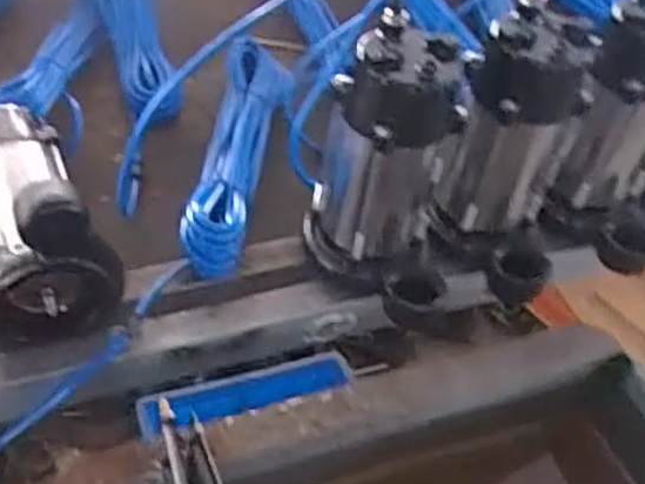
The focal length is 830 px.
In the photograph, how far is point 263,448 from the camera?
693 mm

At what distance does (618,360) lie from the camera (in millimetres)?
816

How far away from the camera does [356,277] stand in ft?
2.66

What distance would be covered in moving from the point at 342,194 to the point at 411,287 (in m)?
0.11

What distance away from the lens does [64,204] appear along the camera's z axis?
2.040 feet

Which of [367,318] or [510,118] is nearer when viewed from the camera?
[510,118]

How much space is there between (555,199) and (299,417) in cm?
37.0

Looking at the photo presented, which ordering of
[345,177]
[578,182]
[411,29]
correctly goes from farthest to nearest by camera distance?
1. [578,182]
2. [345,177]
3. [411,29]

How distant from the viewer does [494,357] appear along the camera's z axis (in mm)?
796

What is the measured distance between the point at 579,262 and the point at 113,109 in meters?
0.54

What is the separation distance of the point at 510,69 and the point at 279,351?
32.5cm

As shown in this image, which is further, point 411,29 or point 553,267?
point 553,267

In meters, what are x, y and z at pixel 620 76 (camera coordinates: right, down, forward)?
(0.257, -0.143, 0.763)

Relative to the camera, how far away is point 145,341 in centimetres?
73.3

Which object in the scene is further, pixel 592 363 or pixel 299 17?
pixel 299 17

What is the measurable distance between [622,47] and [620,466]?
563 millimetres

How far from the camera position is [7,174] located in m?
0.75

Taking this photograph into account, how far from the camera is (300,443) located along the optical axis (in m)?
0.70

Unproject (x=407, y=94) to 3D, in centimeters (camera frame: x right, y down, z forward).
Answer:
(6.6, -11.8, 68.3)

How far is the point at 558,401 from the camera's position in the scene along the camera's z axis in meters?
0.84

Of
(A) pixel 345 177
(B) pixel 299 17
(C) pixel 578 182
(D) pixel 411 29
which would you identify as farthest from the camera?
(B) pixel 299 17

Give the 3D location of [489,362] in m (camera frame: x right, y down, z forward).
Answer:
(0.152, 0.112, 0.791)

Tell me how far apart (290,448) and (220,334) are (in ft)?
0.41
